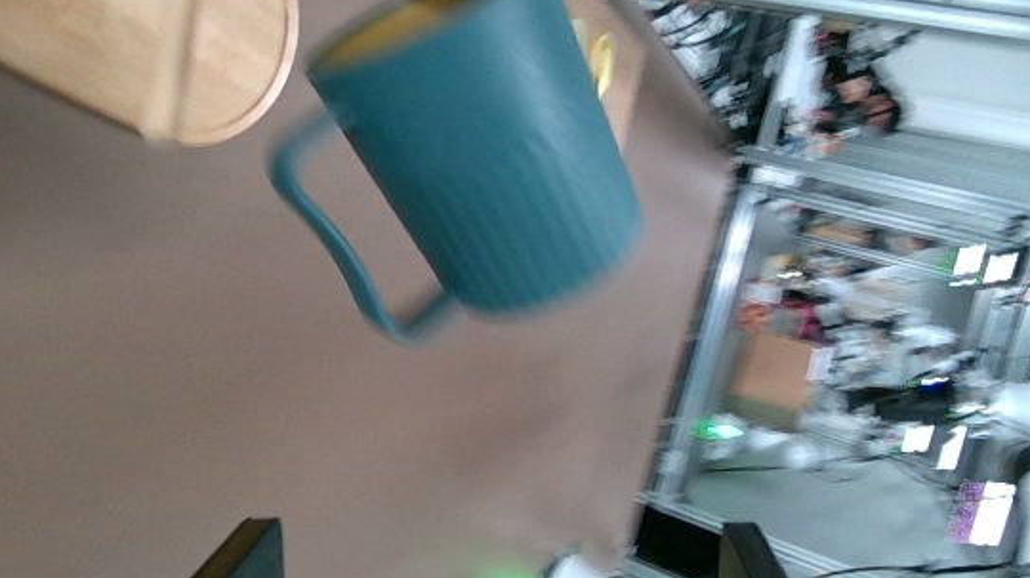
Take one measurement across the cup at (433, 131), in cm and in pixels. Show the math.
Actual size ≈ 10.7 cm
Edges: (386, 6), (502, 315)
Size in pixels = √((502 − 386)² + (315 − 6)²) = 330 px
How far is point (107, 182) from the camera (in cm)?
37.7
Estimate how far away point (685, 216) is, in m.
1.587
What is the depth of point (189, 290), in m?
0.443
